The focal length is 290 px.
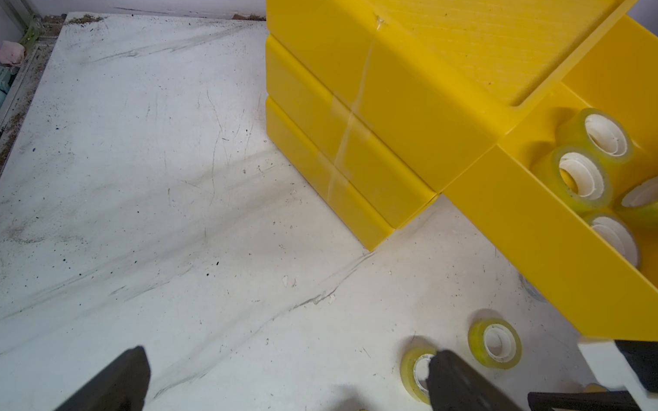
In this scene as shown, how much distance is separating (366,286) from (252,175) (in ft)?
0.625

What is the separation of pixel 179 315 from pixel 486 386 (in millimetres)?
297

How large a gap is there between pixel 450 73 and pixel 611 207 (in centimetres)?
19.0

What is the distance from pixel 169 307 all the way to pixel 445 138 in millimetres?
298

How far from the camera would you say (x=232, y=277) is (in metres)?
0.319

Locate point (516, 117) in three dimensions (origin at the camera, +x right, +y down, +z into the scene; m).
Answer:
(0.096, -0.043, 0.166)

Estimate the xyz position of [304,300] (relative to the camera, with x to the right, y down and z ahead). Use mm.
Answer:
(-30, 99, 326)

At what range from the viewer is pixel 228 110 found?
406 millimetres

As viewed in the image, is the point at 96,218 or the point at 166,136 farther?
the point at 166,136

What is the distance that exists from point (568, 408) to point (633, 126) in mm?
232

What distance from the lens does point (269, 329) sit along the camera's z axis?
0.307 metres

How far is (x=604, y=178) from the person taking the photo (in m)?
0.241

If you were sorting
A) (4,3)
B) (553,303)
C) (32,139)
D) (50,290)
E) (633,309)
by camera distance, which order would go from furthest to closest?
(4,3) → (32,139) → (50,290) → (553,303) → (633,309)

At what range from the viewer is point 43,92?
36.1 centimetres

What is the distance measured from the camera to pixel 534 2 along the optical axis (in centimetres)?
22.1

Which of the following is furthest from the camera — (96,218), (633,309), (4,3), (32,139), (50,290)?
(4,3)

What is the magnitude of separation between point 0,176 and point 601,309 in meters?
0.577

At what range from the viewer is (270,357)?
29.7 cm

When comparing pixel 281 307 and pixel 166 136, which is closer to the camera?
pixel 281 307

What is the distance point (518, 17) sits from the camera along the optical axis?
0.693 ft

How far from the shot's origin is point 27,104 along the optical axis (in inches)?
14.20

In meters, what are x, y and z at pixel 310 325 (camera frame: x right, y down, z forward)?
(-0.022, 0.121, 0.317)

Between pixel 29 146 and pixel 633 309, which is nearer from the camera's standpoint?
pixel 633 309
